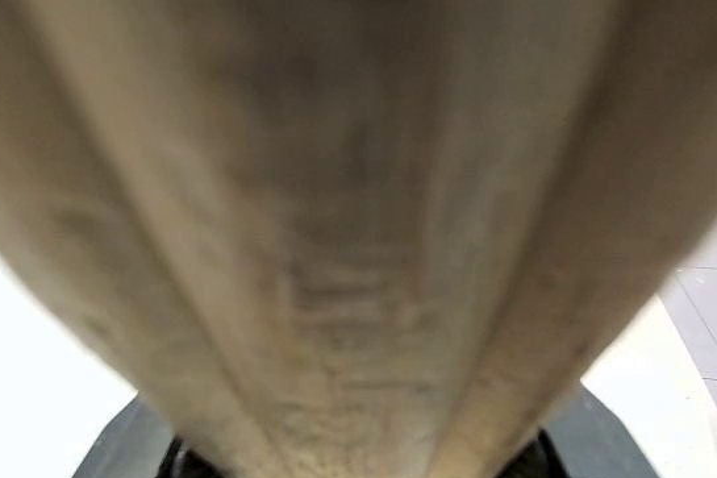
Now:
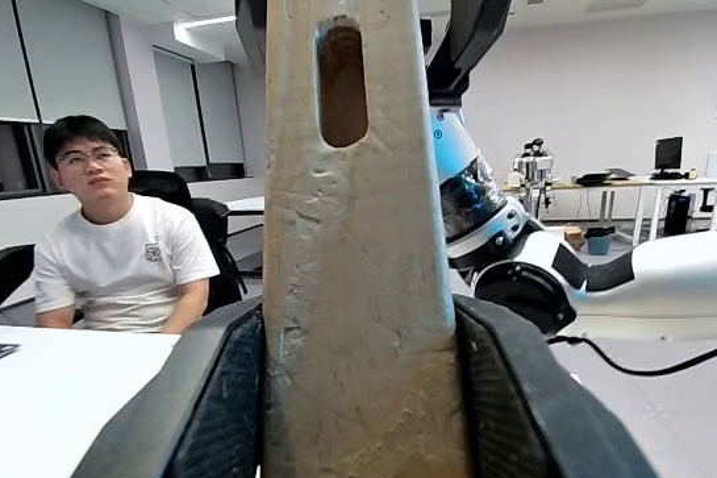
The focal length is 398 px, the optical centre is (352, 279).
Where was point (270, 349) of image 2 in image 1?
moved
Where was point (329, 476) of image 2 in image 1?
moved
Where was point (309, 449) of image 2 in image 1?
moved
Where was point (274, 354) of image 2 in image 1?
moved
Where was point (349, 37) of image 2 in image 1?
moved
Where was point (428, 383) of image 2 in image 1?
moved
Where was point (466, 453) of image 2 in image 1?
on the gripper
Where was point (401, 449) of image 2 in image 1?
moved
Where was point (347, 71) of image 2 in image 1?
moved
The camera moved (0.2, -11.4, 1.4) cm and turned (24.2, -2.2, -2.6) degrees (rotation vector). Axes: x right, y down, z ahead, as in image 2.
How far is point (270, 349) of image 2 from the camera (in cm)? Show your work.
In image 1: it moved, so can't triangulate
Depth by eye ≈ 8.0 cm
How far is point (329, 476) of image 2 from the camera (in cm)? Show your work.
In image 1: it moved, so can't triangulate
Depth by eye ≈ 7.3 cm
